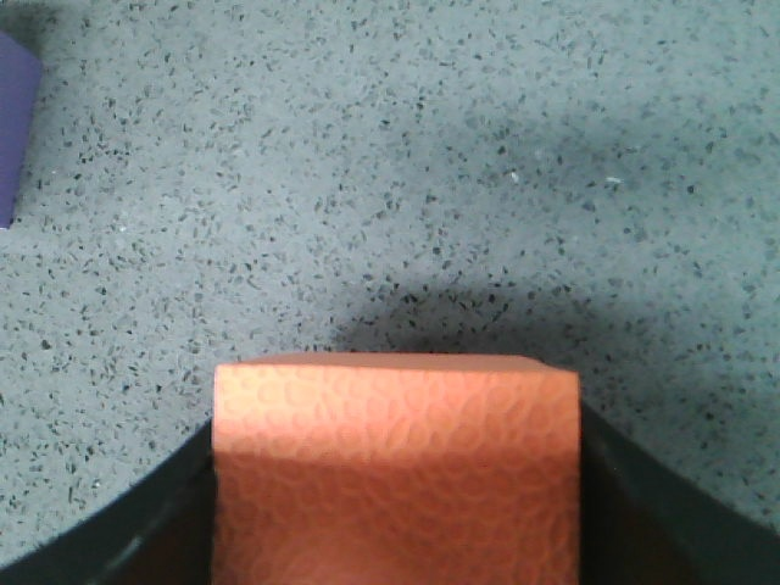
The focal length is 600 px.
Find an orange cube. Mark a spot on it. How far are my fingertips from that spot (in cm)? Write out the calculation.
Where the fingertips would meet: pixel (401, 442), depth ~ 11.7 cm
Orange cube: pixel (372, 468), depth ~ 8.6 cm
Forward = object depth - fingertip depth = 8.6 - 11.7 = -3.1 cm
Right of the fingertips ~ -0.5 cm
Down from the fingertips ~ -0.5 cm
Straight-line distance = sqrt(forward**2 + right**2 + down**2) = sqrt((-3.1)**2 + (-0.5)**2 + (-0.5)**2) = 3.2 cm
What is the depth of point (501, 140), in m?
0.18
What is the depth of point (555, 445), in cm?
8.7
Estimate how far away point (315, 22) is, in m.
0.20
